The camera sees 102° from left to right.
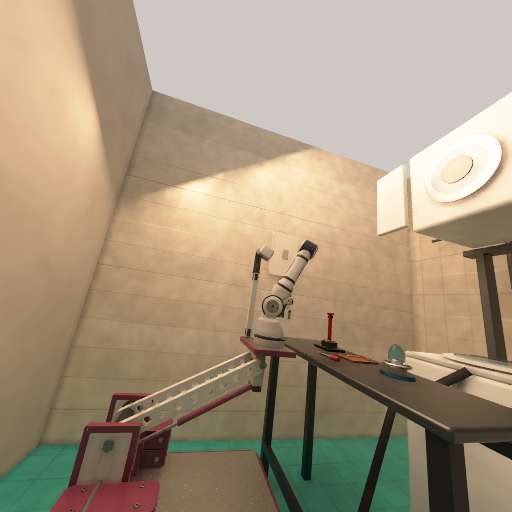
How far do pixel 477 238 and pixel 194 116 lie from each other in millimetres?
2583

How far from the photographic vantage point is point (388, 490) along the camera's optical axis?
133.9cm

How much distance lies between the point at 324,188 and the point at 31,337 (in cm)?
263.1

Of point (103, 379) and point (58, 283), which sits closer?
point (58, 283)

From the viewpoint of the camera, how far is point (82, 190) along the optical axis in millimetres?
1273

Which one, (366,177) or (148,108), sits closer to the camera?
(148,108)

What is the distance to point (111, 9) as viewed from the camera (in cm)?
121.7

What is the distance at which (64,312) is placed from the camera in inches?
52.34

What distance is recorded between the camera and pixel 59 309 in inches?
50.19

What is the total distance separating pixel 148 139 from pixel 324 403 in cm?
291.3

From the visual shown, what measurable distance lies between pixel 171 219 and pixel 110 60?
1.064 meters

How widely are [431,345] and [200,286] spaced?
2392mm

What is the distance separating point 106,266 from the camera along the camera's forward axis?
1622 millimetres

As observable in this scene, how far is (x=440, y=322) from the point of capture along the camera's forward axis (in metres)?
2.072

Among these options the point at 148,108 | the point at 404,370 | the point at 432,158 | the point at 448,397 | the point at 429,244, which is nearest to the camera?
the point at 448,397

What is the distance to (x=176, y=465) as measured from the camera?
1.008 m

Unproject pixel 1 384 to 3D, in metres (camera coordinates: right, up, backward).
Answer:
(-1.194, -0.603, -0.967)

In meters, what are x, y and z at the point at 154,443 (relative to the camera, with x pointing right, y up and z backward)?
(-0.486, -0.898, -0.987)

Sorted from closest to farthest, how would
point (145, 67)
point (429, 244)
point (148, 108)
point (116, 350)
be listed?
point (116, 350) → point (145, 67) → point (148, 108) → point (429, 244)

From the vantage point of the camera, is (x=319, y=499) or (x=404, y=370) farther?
(x=319, y=499)

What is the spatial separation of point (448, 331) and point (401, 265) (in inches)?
30.43

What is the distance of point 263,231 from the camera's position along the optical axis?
2.043 meters

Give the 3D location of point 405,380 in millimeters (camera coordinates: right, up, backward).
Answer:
(540, -450, -744)
